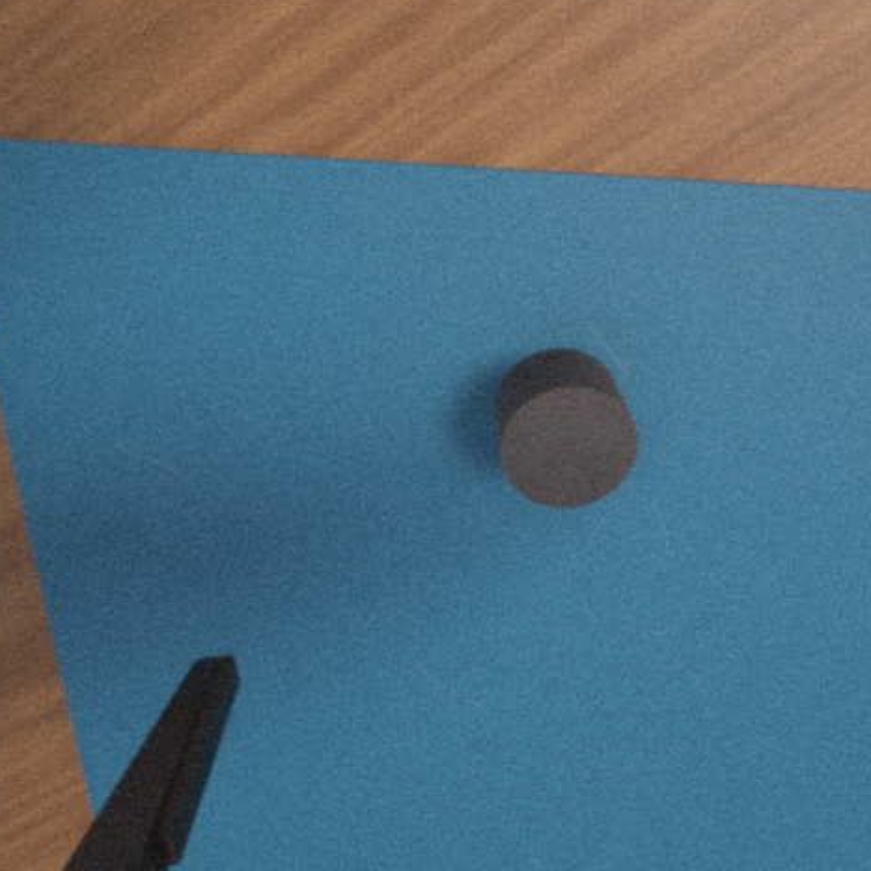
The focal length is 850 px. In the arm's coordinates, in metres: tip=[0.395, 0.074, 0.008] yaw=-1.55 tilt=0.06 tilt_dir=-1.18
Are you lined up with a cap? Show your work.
Cap: pixel (564, 429)
Spot straight below the gripper: (542, 453)
Error right in the image: about 0.004 m
Error up in the image: about 0.004 m
Image right, in the arm's axes = (cos(yaw), sin(yaw)) = (cos(-1.55), sin(-1.55)) = (0.021, -1.000)
Image up, in the arm's axes = (-sin(yaw), cos(yaw)) = (1.000, 0.021)
Move = error right * image right + error up * image up = 0.004 * (0.021, -1.000) + 0.004 * (1.000, 0.021) = (0.004, -0.004) m
New position = tip + move = (0.395, 0.074) + (0.004, -0.004) = (0.399, 0.070) m
Length of the move = sqrt(0.004^2 + (-0.004)^2) = 0.006 m
Lined up (within 0.02 m)? 0.006 < 0.02, so yes
